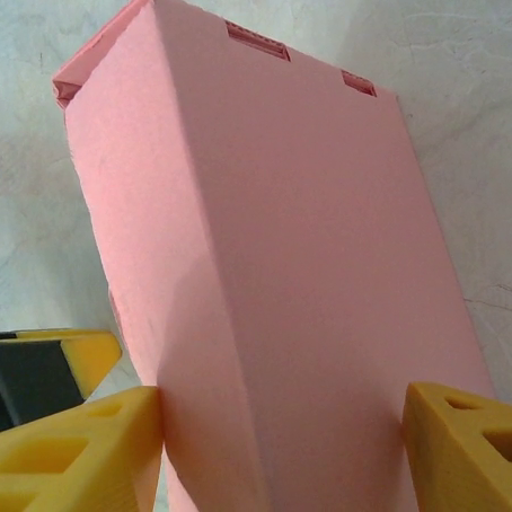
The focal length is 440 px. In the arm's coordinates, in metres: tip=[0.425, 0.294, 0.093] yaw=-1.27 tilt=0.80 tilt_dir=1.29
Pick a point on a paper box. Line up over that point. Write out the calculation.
Paper box: pixel (293, 253)
Spot straight below the gripper: (283, 410)
Offset right in the image ≈ 0.003 m
Offset up in the image ≈ 0.034 m
Image right, in the arm's axes = (cos(yaw), sin(yaw)) = (cos(-1.27), sin(-1.27)) = (0.296, -0.955)
Image up, in the arm's axes = (-sin(yaw), cos(yaw)) = (0.955, 0.296)
Move = offset right * image right + offset up * image up = 0.003 * (0.296, -0.955) + 0.034 * (0.955, 0.296) = (0.033, 0.007) m
Goal = tip + move = (0.425, 0.294) + (0.033, 0.007) = (0.458, 0.301) m
Length of the move = sqrt(0.033^2 + 0.007^2) = 0.034 m
Lined up before moving (within 0.02 m)? 0.034 >= 0.02, so no
